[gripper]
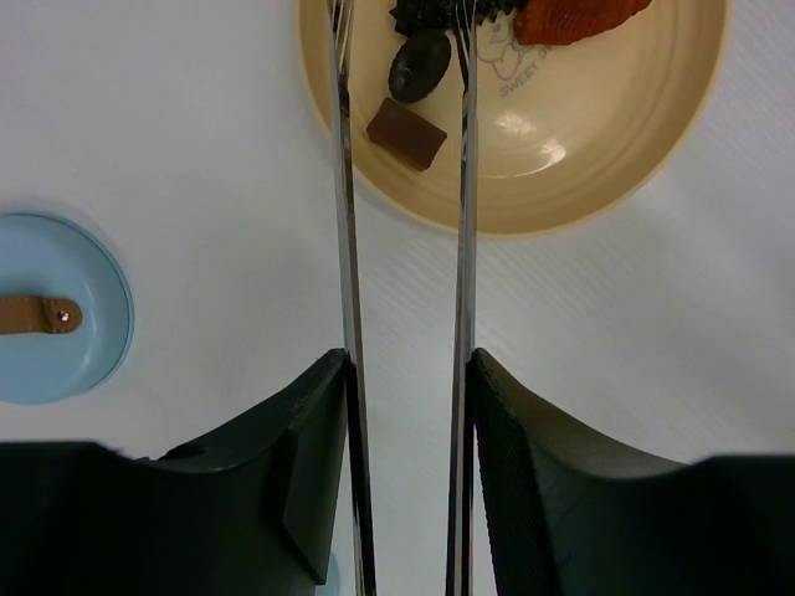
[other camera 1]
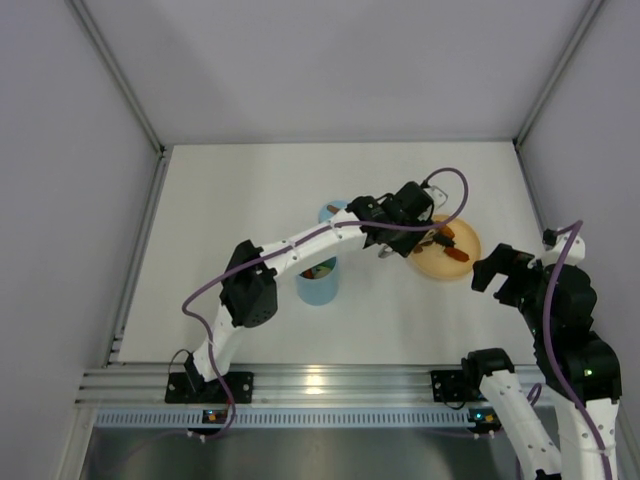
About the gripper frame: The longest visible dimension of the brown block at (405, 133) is 0.036 m.
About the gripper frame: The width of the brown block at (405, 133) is 0.024 m.
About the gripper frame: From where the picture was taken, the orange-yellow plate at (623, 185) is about 0.239 m away.
